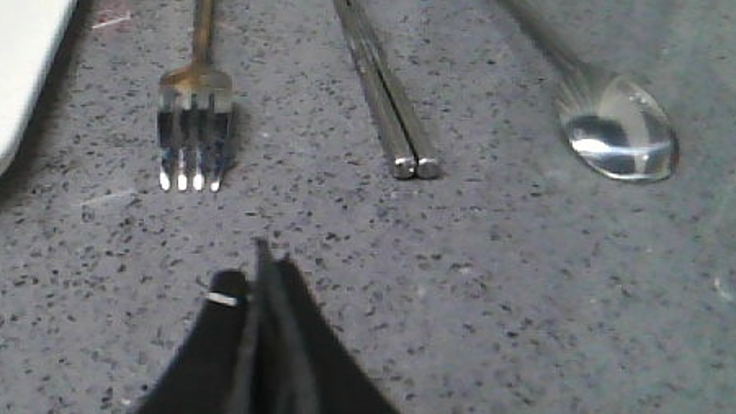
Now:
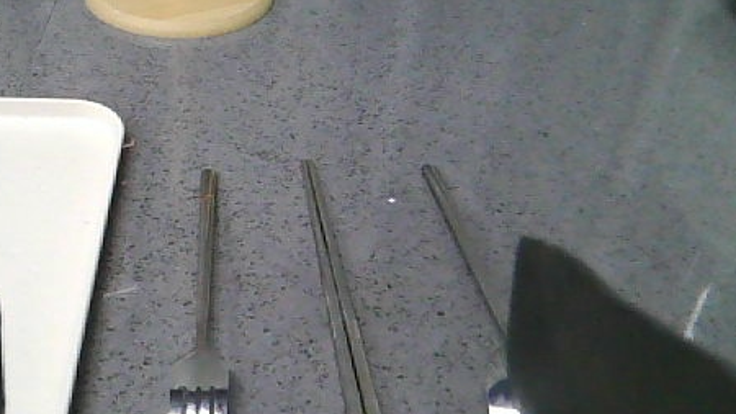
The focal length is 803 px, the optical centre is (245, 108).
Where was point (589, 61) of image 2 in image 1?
out of view
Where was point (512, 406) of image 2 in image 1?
[594, 138]
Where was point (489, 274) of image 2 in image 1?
[547, 32]
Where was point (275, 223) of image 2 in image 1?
out of view
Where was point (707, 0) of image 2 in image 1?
out of view
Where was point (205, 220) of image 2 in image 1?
out of view
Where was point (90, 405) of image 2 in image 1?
[59, 126]
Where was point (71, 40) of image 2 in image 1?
out of view
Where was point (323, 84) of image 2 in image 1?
out of view
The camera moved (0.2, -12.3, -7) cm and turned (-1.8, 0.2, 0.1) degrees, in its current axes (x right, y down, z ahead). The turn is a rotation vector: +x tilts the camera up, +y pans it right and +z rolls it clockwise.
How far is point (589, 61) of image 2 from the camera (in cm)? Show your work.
Same point in image 1: out of view, so can't triangulate
Depth ≈ 58.0 cm
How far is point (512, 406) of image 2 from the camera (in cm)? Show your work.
Same point in image 1: (594, 138)
Lens distortion: small
With the camera's turn undone = (594, 138) rotated by (1.8, -0.2, -0.1) degrees = (590, 112)
Shift in y = 112 - 406 = -294 px
Pixels from centre = 112 - 108 = 4 px
Depth = (focal length * move down - pixels from centre * move ahead) / shift = (803 * (-12.3) - 4 * (-7)) / (-294) = (-9876.9 - (-28)) / (-294) = -9848.9 / (-294) = 33.5 cm
